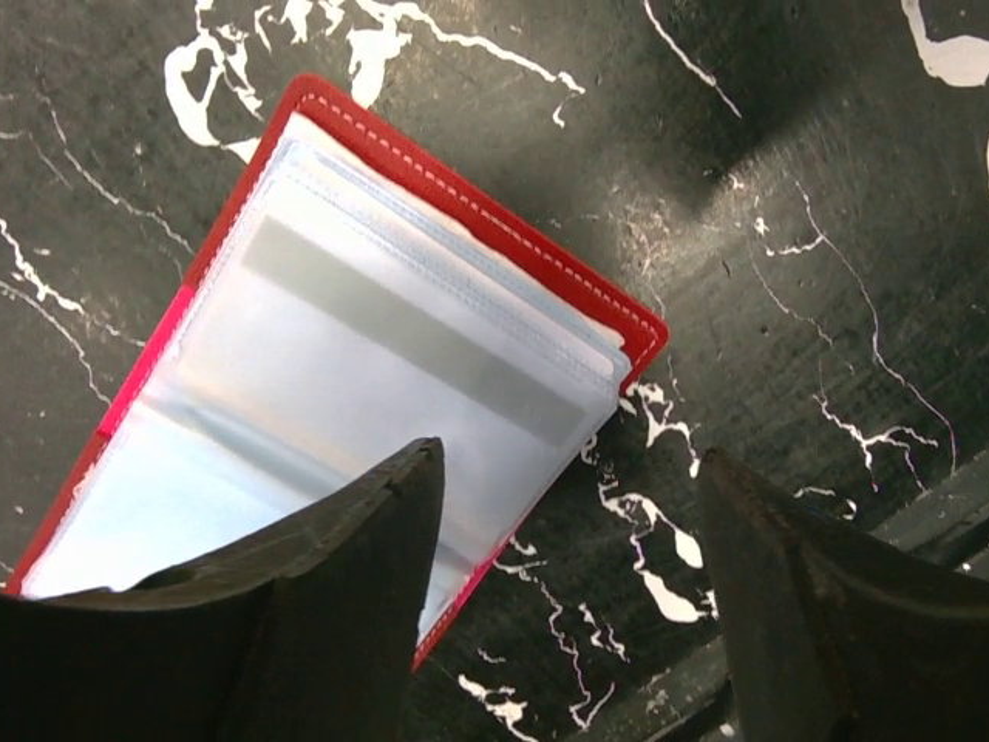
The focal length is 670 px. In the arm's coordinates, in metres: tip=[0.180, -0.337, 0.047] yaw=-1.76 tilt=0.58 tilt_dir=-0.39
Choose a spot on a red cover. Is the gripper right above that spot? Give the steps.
Red cover: pixel (314, 99)
Spot straight below the gripper: (559, 426)
Gap right in the image ~ -0.053 m
Gap up in the image ~ 0.076 m
Image right, in the arm's axes = (cos(yaw), sin(yaw)) = (cos(-1.76), sin(-1.76)) = (-0.188, -0.982)
Image up, in the arm's axes = (-sin(yaw), cos(yaw)) = (0.982, -0.188)
Move = gap right * image right + gap up * image up = -0.053 * (-0.188, -0.982) + 0.076 * (0.982, -0.188) = (0.085, 0.038) m
Target = tip + move = (0.180, -0.337) + (0.085, 0.038) = (0.265, -0.299) m
Length of the move = sqrt(0.085**2 + 0.038**2) = 0.093 m
Lined up (within 0.02 m)? 0.093 >= 0.02, so no
